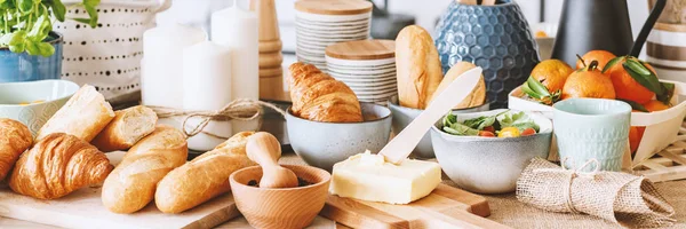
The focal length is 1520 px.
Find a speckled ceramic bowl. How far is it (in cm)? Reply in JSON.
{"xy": [489, 156], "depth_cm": 177.6}
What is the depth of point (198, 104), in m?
2.020
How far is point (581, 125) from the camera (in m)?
1.760
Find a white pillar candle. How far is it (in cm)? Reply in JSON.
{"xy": [207, 89], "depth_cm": 201.6}
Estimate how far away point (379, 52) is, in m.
2.117
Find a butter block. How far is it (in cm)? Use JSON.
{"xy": [384, 179], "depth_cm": 171.8}
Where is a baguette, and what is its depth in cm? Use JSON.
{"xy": [202, 176], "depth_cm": 172.4}
